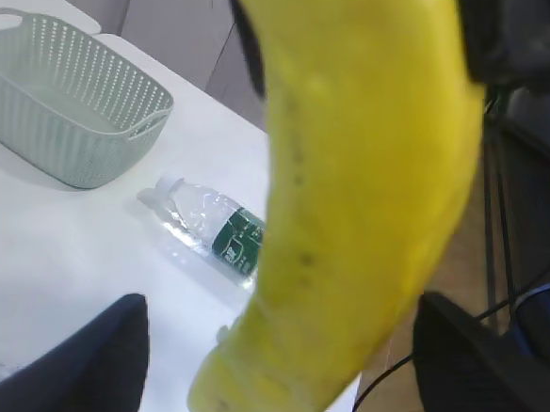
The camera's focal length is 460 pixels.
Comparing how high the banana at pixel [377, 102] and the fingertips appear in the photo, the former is higher.
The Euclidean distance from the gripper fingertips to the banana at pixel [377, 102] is 6.7 cm.
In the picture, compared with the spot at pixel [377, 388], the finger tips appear higher.
